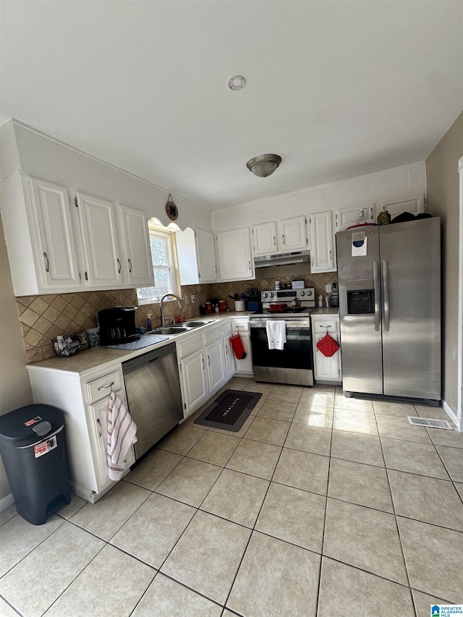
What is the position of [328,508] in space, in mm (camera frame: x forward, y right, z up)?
(1519, 577, -1183)

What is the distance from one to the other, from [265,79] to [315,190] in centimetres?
200

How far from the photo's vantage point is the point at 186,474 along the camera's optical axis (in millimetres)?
1881

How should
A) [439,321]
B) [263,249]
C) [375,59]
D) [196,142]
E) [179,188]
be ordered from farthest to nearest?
[263,249]
[179,188]
[439,321]
[196,142]
[375,59]

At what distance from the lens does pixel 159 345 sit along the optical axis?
2.20 metres

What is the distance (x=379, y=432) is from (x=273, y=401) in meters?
1.05

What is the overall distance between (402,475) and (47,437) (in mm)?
2260

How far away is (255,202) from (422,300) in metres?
2.35

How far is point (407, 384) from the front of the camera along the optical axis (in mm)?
2551

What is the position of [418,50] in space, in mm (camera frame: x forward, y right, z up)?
(1334, 974, 1345)

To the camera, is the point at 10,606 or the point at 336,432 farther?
the point at 336,432

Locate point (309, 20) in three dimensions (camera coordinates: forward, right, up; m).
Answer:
(1.13, 0.35, 1.28)

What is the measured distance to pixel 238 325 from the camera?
350 cm

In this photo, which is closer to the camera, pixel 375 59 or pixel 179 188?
pixel 375 59

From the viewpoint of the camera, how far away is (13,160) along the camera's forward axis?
1634mm

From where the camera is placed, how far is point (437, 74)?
4.91ft

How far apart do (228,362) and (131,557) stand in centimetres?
226

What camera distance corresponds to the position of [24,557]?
1382 mm

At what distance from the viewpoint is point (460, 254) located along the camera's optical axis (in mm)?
2014

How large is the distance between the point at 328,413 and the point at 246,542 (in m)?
1.49

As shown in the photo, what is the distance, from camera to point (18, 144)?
162 centimetres

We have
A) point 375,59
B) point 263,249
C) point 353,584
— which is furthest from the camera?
point 263,249

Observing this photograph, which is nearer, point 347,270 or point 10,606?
point 10,606
